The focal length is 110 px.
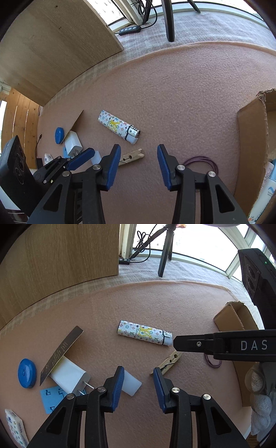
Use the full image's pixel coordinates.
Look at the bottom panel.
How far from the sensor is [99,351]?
0.452 feet

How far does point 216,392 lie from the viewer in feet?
0.441

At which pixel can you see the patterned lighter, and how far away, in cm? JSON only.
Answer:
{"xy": [144, 334], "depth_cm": 14.7}

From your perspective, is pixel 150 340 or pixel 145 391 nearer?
pixel 145 391

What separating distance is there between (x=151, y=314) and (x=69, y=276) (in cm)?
20.1

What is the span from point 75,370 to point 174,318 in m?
0.175

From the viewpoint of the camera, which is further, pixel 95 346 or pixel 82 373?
pixel 95 346

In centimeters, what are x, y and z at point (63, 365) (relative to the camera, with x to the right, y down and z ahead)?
(-8.8, 2.8, 9.9)

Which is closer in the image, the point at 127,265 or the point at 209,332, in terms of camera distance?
the point at 209,332

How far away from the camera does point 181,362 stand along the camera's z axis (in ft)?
0.489

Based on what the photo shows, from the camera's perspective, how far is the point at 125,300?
183 millimetres

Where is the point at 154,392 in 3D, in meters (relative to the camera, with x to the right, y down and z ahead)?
(0.021, 0.066, 0.126)

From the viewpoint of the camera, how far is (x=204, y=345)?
0.088 meters

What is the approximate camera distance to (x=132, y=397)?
0.120m

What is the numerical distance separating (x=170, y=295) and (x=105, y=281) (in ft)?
0.494

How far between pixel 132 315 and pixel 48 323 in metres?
0.159

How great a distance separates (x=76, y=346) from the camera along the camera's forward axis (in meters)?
0.135

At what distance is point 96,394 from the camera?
6.8 cm
